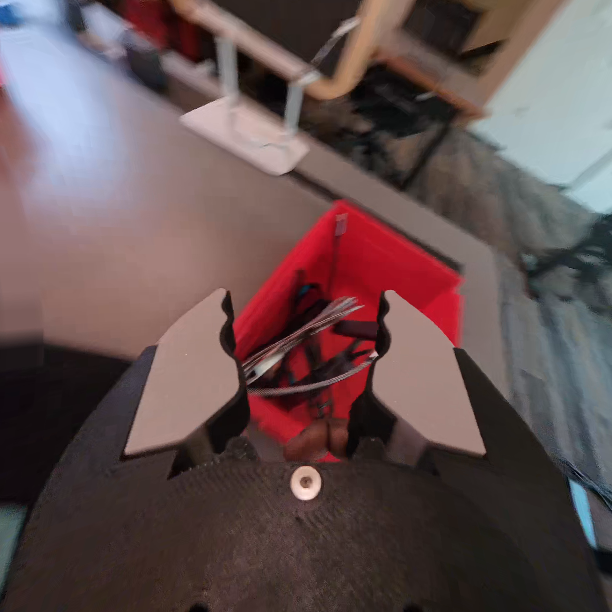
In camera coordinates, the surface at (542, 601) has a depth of 0.038 metres.
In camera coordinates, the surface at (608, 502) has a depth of 1.261 metres.
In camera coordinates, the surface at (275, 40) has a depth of 0.397 metres.
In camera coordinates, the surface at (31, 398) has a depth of 0.216 metres.
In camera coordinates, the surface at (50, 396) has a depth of 0.221 metres.
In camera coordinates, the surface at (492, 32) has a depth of 3.899 metres.
